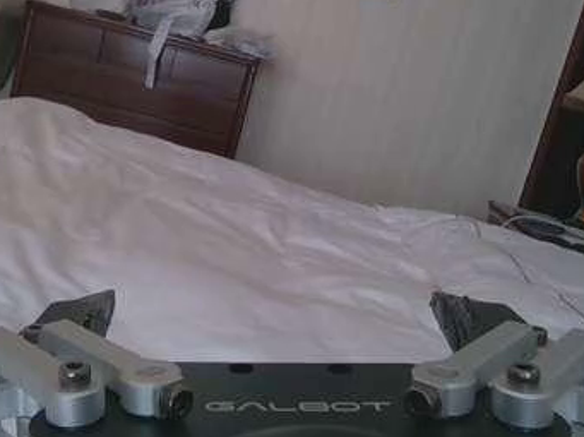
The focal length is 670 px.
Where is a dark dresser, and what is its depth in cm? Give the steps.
Location: (84, 60)
Edges: (23, 49), (245, 107)
Size in pixels = √((245 − 23)² + (107 − 49)²) = 229 px
Real size ≈ 113.1 cm
Depth = focal length × real size / size in pixels = 670 × 113.1 / 229 = 330.9 cm
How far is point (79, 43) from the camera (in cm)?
327.0
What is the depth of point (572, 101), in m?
2.412
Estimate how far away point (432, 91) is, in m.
3.671
